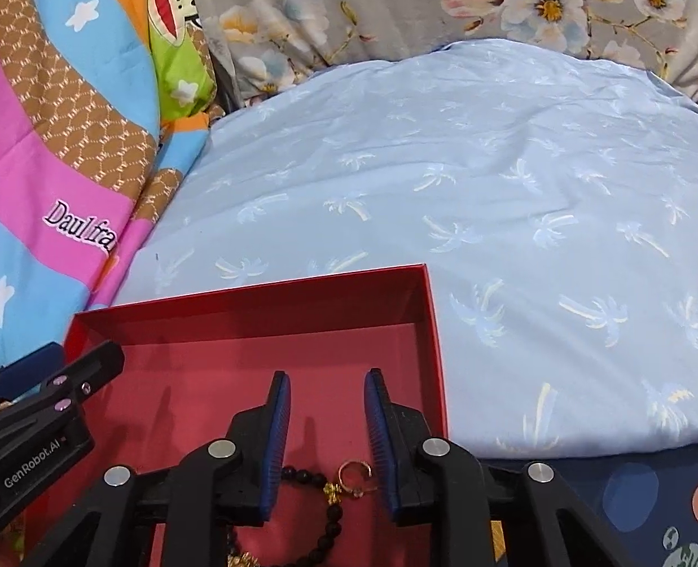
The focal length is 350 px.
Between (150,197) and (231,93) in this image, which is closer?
(150,197)

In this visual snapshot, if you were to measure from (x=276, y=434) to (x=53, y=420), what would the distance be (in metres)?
0.077

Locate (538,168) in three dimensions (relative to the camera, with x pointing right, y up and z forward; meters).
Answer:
(0.193, 0.117, 0.305)

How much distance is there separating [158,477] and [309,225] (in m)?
0.252

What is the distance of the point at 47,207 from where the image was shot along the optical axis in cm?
29.6

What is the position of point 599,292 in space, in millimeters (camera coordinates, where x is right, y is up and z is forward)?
(166, -4, 188)

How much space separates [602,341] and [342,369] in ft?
0.509

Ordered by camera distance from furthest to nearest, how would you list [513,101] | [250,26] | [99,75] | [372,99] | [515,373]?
[250,26] > [372,99] > [513,101] > [99,75] > [515,373]

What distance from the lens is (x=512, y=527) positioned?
6.1 cm

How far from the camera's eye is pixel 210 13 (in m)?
0.569

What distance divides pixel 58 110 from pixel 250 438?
20.99 inches

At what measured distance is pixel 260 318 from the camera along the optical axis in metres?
0.190

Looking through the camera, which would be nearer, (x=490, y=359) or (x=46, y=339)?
(x=490, y=359)

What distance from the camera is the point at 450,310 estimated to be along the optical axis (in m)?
0.205

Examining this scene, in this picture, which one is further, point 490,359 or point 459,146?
point 459,146

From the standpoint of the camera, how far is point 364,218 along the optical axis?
0.964 ft

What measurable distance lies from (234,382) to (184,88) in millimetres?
648

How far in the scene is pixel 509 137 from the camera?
0.367 meters

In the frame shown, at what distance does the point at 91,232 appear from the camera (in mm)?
304

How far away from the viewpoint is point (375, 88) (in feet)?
1.990

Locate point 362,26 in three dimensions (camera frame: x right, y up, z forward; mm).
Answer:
(43, 611, 666)

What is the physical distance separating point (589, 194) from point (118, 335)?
16.50 inches

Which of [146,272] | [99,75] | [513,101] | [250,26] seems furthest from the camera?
[250,26]
